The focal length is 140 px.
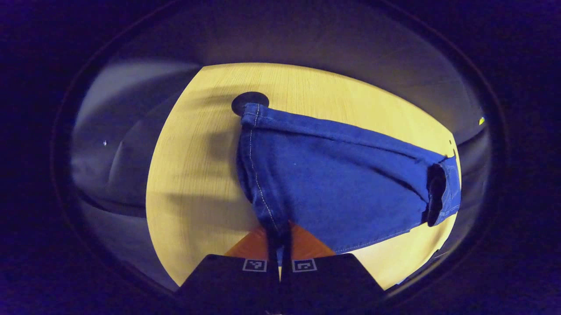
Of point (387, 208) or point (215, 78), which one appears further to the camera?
point (215, 78)

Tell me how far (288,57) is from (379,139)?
0.757 feet

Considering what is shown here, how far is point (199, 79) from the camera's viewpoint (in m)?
0.192

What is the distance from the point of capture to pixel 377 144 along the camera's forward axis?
7.23 inches

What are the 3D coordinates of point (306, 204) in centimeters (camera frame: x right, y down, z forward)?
(2.9, 5.6, 14.8)

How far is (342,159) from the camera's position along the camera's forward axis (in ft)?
0.562

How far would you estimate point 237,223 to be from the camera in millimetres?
142

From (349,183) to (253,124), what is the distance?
149 mm

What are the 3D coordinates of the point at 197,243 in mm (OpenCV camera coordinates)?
(-109, 124, 128)

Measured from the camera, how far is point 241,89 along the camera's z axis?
194 millimetres

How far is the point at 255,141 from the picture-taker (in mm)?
169

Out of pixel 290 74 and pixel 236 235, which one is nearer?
pixel 236 235

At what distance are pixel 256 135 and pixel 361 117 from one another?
18.7cm

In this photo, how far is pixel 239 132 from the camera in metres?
0.175

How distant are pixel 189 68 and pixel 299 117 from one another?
0.827 ft

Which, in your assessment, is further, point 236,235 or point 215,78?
point 215,78

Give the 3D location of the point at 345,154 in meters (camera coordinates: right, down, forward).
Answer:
(0.086, -0.009, 0.173)

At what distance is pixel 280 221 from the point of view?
137mm

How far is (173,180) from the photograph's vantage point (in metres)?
0.146

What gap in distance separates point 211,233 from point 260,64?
32.9 centimetres

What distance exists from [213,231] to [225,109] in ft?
0.618
